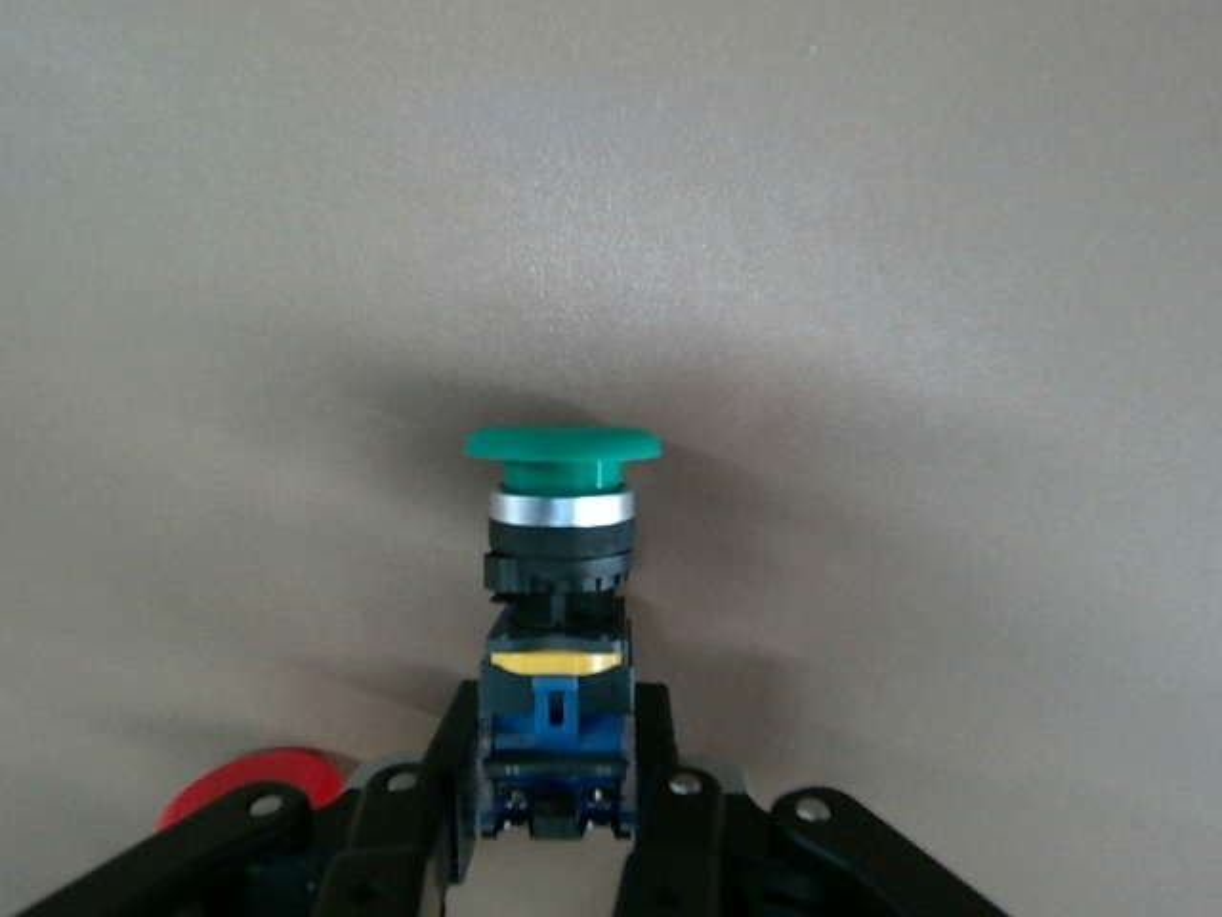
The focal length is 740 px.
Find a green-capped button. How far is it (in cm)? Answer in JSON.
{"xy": [548, 459], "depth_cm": 13.9}
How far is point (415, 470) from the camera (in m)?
0.173
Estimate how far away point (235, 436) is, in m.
0.174
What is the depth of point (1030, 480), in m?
0.165
